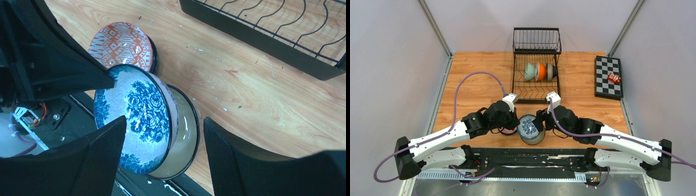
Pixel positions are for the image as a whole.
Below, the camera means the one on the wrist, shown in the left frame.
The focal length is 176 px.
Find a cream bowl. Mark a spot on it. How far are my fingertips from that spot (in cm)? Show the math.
Where the fingertips would meet: at (164, 119), depth ≈ 14.9 cm
Cream bowl: at (185, 130), depth ≈ 22.5 cm
Ahead = object depth − fingertip depth = 22.5 − 14.9 = 7.6 cm
Right of the fingertips ≈ 2.4 cm
Down from the fingertips ≈ 2.4 cm
Total distance = √(ahead² + right² + down²) = √(7.6² + 2.4² + 2.4²) = 8.3 cm
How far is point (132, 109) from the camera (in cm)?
22.3
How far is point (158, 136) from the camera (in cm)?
20.8
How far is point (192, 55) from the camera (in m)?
0.350
